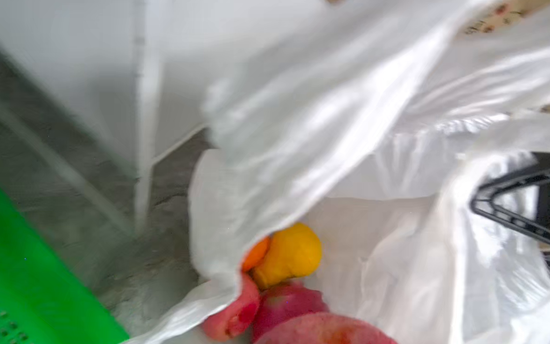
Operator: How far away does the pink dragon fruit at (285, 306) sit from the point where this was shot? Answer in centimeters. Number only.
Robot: 31.8
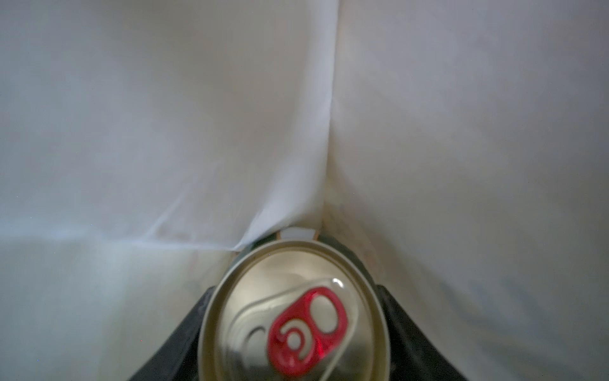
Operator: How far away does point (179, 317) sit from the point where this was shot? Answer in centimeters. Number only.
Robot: 14.0
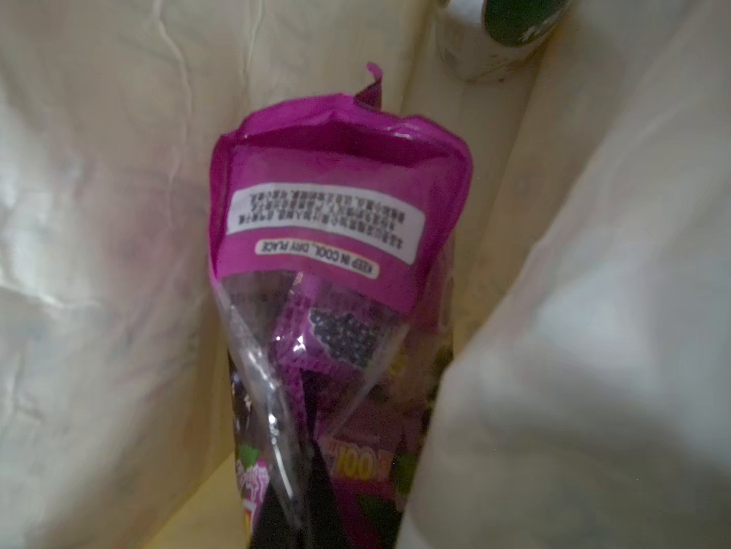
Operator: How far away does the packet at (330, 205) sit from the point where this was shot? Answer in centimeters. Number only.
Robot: 8.4
